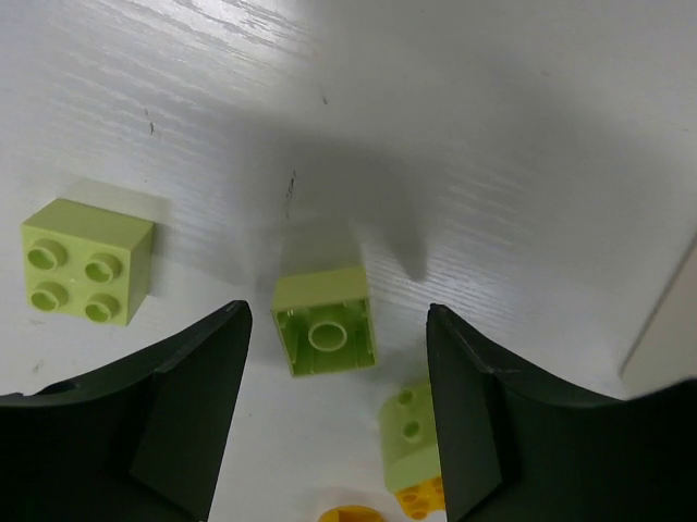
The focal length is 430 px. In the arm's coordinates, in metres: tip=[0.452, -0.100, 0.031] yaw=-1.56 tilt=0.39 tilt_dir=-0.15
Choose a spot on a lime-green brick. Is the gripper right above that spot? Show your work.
Lime-green brick: pixel (88, 252)
Going straight down, the gripper lands at: (331, 312)
Error right in the picture ≈ -0.073 m
Error up in the picture ≈ 0.028 m
Picture right, in the arm's axes = (cos(yaw), sin(yaw)) = (cos(-1.56), sin(-1.56)) = (0.011, -1.000)
Picture up, in the arm's axes = (-sin(yaw), cos(yaw)) = (1.000, 0.011)
Move = error right * picture right + error up * picture up = -0.073 * (0.011, -1.000) + 0.028 * (1.000, 0.011) = (0.027, 0.073) m
New position = tip + move = (0.452, -0.100) + (0.027, 0.073) = (0.479, -0.027) m
Distance to move = sqrt(0.027^2 + 0.073^2) = 0.078 m
Lined up (within 0.02 m)? 0.078 >= 0.02, so no
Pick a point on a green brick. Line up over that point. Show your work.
Green brick: pixel (407, 421)
Going straight down, the gripper lands at: (331, 312)
Error right in the picture ≈ 0.030 m
Error up in the picture ≈ -0.054 m
Picture right, in the arm's axes = (cos(yaw), sin(yaw)) = (cos(-1.56), sin(-1.56)) = (0.011, -1.000)
Picture up, in the arm's axes = (-sin(yaw), cos(yaw)) = (1.000, 0.011)
Move = error right * picture right + error up * picture up = 0.030 * (0.011, -1.000) + (-0.054) * (1.000, 0.011) = (-0.054, -0.031) m
New position = tip + move = (0.452, -0.100) + (-0.054, -0.031) = (0.398, -0.131) m
Distance to move = sqrt((-0.054)^2 + (-0.031)^2) = 0.062 m
Already lined up (within 0.02 m)? 0.062 >= 0.02, so no
